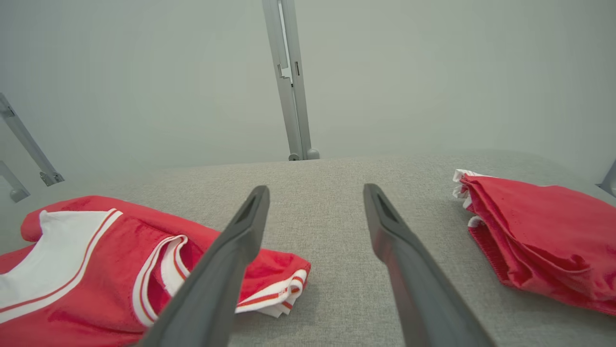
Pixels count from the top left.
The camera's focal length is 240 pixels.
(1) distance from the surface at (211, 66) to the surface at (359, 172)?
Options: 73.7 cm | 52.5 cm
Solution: 52.5 cm
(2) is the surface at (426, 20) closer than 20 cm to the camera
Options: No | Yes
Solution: No
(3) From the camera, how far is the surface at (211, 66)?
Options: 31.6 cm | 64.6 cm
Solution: 64.6 cm
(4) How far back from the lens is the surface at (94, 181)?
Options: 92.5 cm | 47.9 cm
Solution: 47.9 cm
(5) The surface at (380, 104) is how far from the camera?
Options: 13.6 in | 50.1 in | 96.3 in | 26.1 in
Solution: 26.1 in
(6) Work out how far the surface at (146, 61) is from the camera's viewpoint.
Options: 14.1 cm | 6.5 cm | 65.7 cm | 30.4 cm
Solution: 65.7 cm
